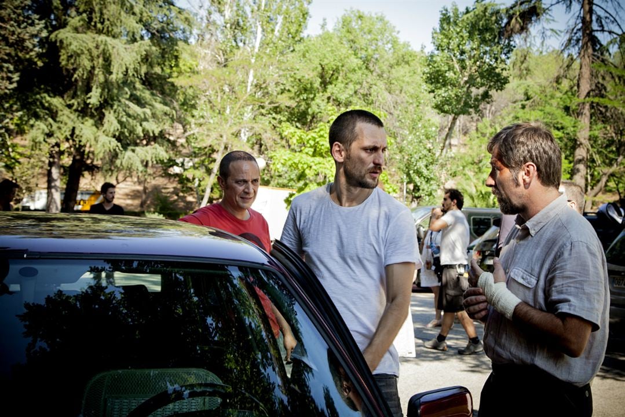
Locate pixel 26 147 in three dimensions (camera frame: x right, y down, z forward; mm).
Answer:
(-12670, -2711, 27141)

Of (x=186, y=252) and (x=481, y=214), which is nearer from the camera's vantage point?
(x=186, y=252)

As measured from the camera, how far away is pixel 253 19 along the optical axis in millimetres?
38531

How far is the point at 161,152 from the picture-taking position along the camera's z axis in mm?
31250

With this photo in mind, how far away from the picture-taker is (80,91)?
27531 mm

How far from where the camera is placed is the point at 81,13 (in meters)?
27.7

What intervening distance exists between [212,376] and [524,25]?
2200cm

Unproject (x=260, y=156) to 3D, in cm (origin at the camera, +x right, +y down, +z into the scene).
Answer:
(-289, -287, 3391)

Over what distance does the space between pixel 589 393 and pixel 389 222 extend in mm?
1109

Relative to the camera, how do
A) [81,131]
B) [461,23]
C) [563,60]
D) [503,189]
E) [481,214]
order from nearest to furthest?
[503,189], [481,214], [563,60], [81,131], [461,23]

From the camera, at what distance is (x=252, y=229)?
14.7ft

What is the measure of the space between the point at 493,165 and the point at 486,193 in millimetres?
29517

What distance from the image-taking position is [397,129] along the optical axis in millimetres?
38125

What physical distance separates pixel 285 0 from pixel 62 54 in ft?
55.2

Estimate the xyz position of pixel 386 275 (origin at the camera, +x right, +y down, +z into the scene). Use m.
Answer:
(0.35, 0.32, 2.89)

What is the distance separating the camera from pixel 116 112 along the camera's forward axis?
2845 centimetres

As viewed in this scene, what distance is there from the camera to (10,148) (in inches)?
988

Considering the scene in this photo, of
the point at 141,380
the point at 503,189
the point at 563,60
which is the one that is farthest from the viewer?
the point at 563,60

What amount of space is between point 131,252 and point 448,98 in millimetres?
39848

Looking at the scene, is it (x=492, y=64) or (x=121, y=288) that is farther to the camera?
(x=492, y=64)

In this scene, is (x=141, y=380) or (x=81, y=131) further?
(x=81, y=131)

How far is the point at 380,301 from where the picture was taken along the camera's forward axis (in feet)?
9.50

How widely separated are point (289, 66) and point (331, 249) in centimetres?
3111
